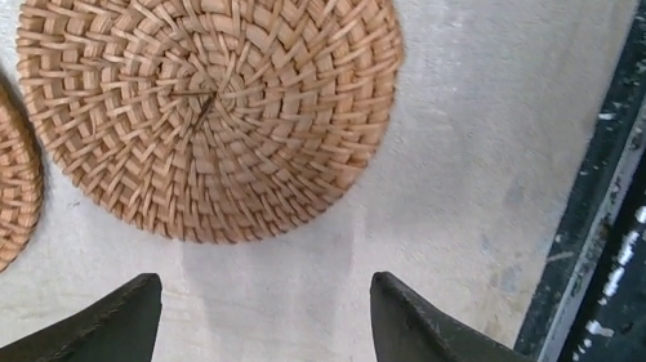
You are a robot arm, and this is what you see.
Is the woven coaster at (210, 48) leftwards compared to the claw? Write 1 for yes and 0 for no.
1
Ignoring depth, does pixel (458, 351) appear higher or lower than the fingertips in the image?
Pixel (458, 351) is lower in the image.
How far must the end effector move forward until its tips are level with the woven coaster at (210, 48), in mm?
Around 34 millimeters forward.
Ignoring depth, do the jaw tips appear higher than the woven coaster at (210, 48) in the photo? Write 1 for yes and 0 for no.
0.
